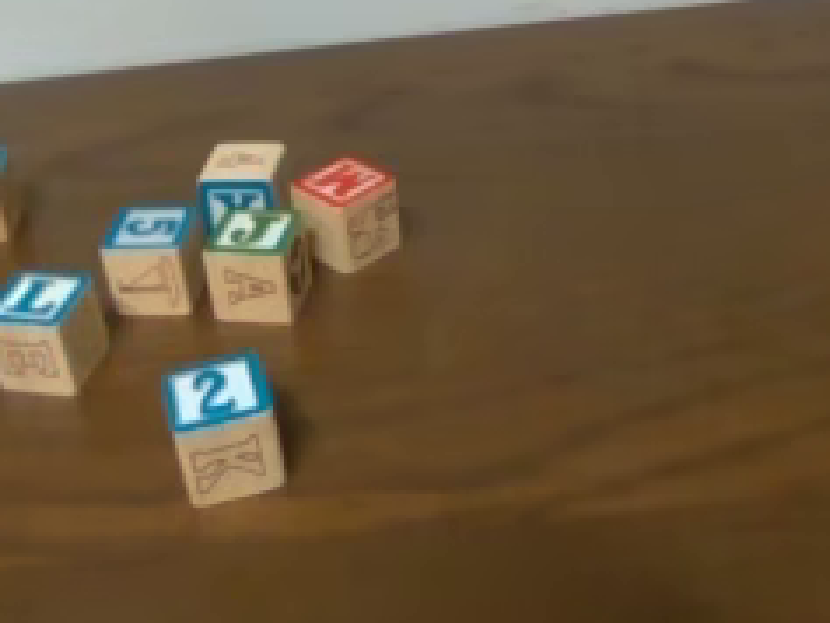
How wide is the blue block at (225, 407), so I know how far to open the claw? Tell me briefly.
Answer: Close to 3.0 centimeters.
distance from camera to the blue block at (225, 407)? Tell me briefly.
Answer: Roughly 32.7 centimeters from the viewpoint.
